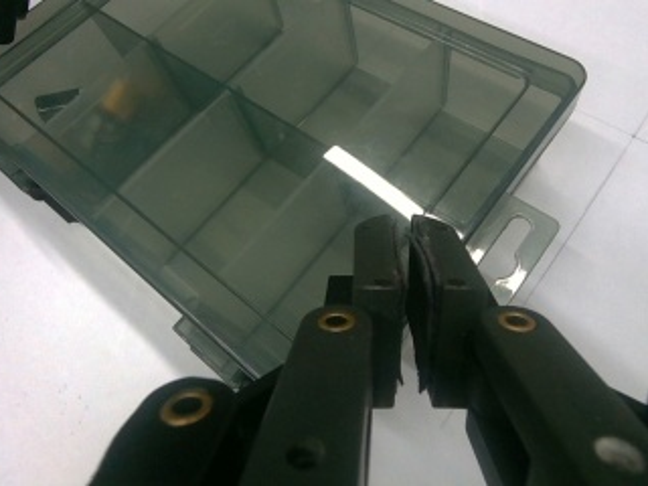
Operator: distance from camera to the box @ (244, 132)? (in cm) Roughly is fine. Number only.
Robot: 17
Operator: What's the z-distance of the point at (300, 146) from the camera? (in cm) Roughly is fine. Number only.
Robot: 15
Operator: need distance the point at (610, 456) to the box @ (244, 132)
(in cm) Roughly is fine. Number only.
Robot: 16
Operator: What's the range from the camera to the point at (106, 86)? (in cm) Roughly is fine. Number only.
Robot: 18
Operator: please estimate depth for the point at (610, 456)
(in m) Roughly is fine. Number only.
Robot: 0.04
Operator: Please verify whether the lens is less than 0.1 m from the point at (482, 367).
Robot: Yes.
